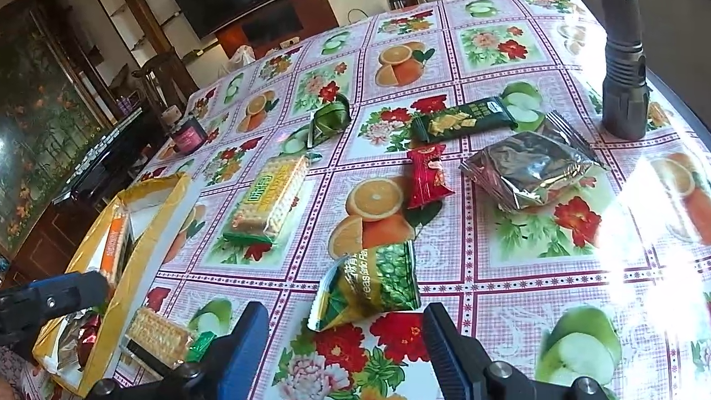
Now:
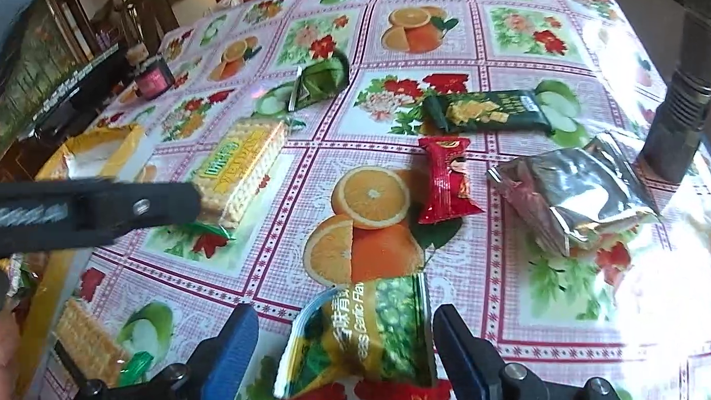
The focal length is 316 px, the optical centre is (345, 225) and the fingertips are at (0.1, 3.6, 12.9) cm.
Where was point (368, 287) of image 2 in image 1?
[370, 251]
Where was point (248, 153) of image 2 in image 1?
[279, 181]
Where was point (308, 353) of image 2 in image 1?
[331, 298]
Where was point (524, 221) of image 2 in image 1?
[489, 195]
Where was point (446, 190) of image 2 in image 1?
[425, 182]
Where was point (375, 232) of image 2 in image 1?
[378, 222]
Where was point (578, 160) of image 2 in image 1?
[528, 140]
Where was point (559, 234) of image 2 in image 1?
[510, 195]
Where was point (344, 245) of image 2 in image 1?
[356, 235]
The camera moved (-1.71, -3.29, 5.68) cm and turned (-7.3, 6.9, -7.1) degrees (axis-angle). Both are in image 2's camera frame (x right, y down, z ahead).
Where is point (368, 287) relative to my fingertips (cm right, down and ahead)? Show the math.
Same point in image 1: (370, 251)
Lens distortion: small
Corrected for the turn = (370, 251) rotated by (7.3, -6.9, 7.1) degrees = (331, 211)
Disparity in y = 211 - 287 = -76 px
Pixels from centre = 211 - 225 = -14 px
Depth = (focal length × move down - pixels from centre × move ahead) / disparity = (316 × (-3.29) - (-14) × 5.68) / (-76) = (-1039.64 - (-79.52)) / (-76) = -960.12 / (-76) = 12.6 cm
Right of the camera = (x - centre x) × depth / focal length = (368 - 345) × 12.6 / 316 = 0.9 cm
Down from the camera = (y - centre y) × depth / focal length = (287 - 225) × 12.6 / 316 = 2.5 cm
From the fingertips = (right, down, depth) - fingertips = (0.9, 2.5, 12.6) - (0.1, 3.6, 12.9) = (0.8, -1.1, -0.3) cm
Would closing now pinch that exact spot? maybe
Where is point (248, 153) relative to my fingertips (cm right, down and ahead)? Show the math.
Same point in image 1: (279, 181)
Lens distortion: too large to triangulate
Estimated depth ≈ 19.8 cm
Right of the camera ≈ -6.4 cm
Down from the camera ≈ -4.8 cm
From the fingertips = (right, down, depth) - fingertips = (-6.4, -4.8, 19.8) - (0.1, 3.6, 12.9) = (-6.5, -8.4, 6.9) cm
Would closing now pinch that exact spot? no
